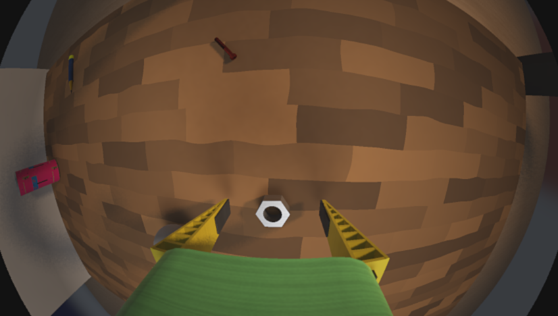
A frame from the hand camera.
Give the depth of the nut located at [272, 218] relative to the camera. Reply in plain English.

The depth is 16.1 cm.

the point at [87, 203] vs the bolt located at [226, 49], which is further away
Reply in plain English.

That would be the point at [87, 203].

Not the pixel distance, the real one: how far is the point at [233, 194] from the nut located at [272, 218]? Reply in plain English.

Estimated: 4.2 cm.

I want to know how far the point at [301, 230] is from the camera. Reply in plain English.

Roughly 16.9 cm from the viewpoint.

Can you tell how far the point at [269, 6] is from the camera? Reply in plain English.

Close to 12.8 cm.

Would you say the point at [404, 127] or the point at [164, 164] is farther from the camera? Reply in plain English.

Looks like the point at [164, 164].

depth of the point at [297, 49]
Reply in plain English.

Close to 13.6 cm.

